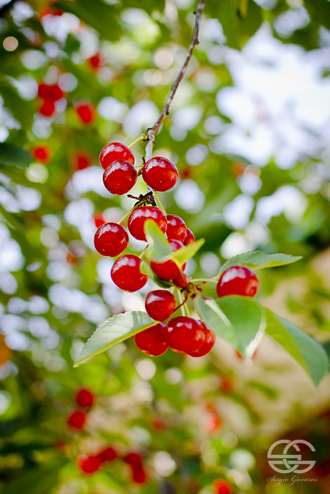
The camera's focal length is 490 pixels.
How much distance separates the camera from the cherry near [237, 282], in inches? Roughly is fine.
I'd estimate 8 inches.
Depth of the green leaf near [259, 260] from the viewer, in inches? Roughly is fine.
I'd say 8 inches.
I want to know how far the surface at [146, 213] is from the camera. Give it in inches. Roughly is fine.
Maybe 8 inches.
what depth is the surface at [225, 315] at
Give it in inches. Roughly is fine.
It's about 7 inches away.
